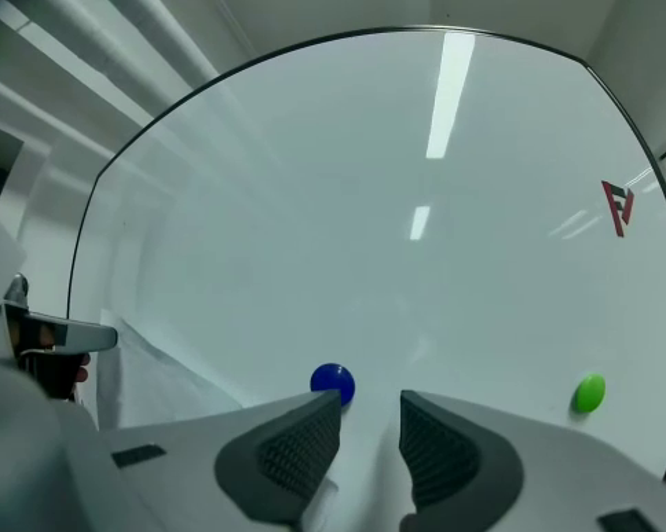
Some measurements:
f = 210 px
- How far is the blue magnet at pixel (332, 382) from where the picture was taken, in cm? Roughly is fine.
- Estimated at 12 centimeters.
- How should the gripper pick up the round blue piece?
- Close the fingers gently around its sides and pull it straight away from the surface.
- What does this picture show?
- It shows a gripper's view of a shiny white board with small coloured round pieces on it.
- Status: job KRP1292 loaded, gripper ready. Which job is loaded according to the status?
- Job KRP1292
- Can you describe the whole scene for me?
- A glossy white board with a thin dark edge fills most of the view, with bright ceiling lights reflected in it. A round blue piece and a green one sit on its surface, and there is a red and dark logo toward the right. Two dark-tipped gripper fingers reach in from the bottom, and a white sheet or cloth is at the lower left.
